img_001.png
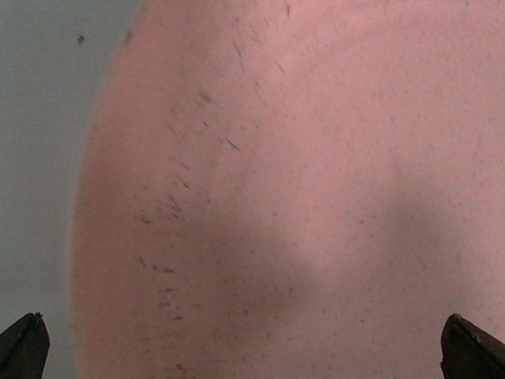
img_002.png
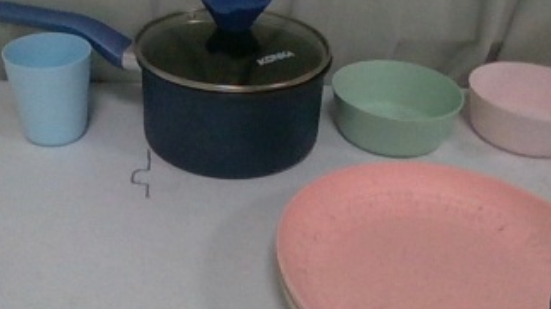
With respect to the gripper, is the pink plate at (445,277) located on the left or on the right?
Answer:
right
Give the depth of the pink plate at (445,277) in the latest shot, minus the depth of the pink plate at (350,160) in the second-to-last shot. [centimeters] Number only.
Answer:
33.1
